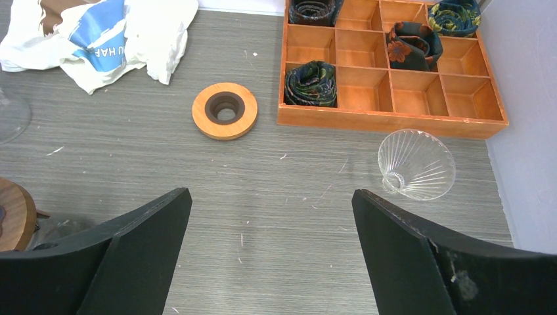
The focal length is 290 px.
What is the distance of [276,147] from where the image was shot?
440 millimetres

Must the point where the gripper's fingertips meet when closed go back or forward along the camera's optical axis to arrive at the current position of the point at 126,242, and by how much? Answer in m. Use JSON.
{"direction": "back", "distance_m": 0.062}

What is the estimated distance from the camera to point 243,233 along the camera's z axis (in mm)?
385

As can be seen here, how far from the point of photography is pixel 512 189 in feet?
1.38

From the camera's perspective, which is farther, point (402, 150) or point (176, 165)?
point (176, 165)

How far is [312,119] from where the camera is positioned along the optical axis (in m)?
0.43

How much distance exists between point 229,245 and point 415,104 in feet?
1.24

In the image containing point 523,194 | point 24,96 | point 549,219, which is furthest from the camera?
point 24,96

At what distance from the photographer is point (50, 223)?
0.38 m

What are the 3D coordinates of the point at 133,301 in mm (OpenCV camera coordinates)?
(-46, 46, 92)

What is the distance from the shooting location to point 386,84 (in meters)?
0.45

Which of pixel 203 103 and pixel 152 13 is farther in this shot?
pixel 152 13

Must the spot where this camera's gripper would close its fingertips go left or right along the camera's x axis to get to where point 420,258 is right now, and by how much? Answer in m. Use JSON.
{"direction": "right", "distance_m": 0.045}

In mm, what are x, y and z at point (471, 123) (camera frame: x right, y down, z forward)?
(294, -56, 422)

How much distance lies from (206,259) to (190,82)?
292 millimetres

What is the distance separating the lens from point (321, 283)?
1.191ft

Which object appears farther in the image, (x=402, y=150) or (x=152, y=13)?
(x=152, y=13)

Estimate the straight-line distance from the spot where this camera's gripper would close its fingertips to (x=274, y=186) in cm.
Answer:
26.6

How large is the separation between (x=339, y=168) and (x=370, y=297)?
7.06 inches

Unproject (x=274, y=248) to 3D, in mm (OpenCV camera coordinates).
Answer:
(-1, 116, 378)

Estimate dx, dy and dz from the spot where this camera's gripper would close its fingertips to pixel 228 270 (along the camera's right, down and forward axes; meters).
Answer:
(-0.057, 0.122, 0.216)

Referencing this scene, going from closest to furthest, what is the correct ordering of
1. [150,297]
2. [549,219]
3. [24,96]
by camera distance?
[150,297], [549,219], [24,96]

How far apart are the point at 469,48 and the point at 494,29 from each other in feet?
0.15

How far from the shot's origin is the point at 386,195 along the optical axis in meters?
0.41

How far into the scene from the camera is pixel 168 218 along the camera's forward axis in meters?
0.12

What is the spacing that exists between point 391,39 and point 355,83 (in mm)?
86

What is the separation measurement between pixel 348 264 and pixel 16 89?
0.59m
